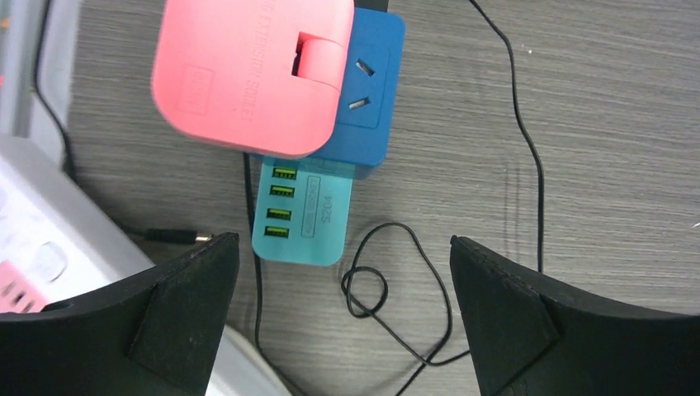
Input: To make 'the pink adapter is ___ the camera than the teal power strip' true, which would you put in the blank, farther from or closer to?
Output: Closer to.
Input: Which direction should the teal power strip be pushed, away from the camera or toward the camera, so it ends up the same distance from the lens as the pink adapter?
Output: Toward the camera.
